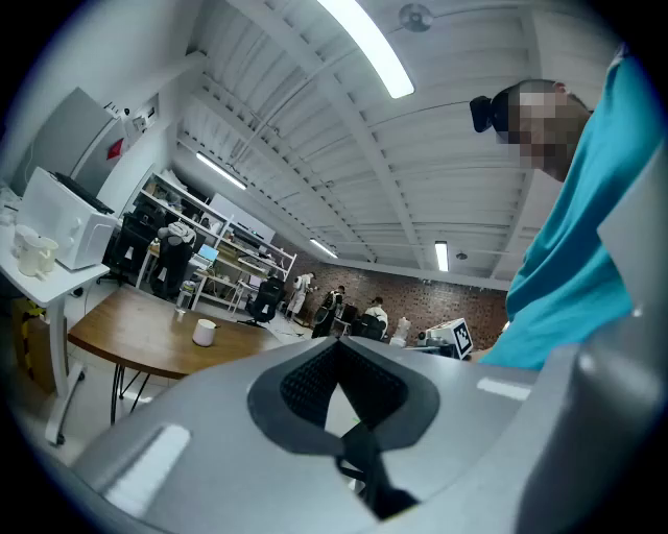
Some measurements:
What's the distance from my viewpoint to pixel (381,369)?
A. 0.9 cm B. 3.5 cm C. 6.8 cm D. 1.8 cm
C
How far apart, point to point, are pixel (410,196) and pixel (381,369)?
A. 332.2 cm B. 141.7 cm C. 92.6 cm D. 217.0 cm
A
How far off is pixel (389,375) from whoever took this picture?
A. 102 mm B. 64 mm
B
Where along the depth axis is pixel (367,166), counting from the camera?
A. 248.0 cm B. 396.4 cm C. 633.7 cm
A
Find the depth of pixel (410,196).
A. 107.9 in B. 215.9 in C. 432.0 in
A
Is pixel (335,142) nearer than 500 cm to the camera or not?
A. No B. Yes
B
